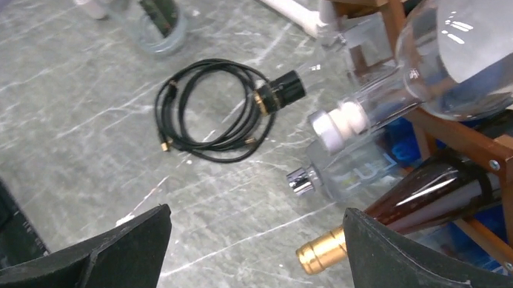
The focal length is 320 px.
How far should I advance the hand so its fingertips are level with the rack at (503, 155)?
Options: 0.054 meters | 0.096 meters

0.054 meters

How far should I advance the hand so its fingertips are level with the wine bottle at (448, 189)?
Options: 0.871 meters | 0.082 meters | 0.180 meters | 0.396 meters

0.082 meters

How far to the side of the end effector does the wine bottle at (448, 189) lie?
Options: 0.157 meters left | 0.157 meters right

0.157 meters right

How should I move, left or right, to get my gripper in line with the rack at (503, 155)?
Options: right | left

right

